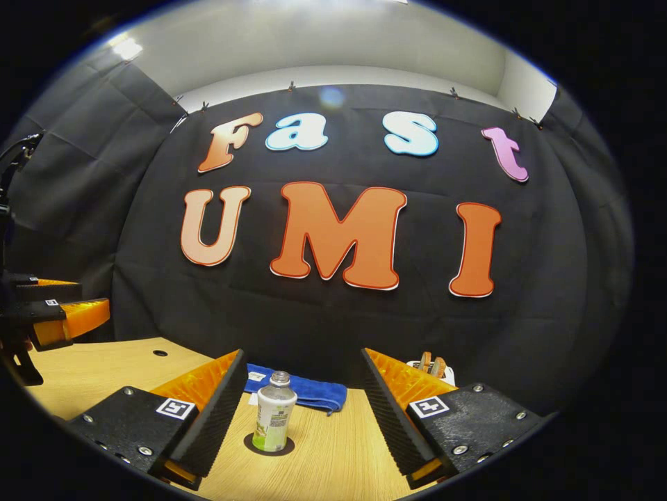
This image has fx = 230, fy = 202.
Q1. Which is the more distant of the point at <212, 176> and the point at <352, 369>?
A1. The point at <212, 176>

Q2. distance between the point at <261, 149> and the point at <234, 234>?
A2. About 0.403 metres

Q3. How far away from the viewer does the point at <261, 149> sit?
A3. About 0.748 metres

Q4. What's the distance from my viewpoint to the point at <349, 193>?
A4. About 0.651 metres

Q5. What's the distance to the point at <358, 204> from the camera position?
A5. About 0.635 metres

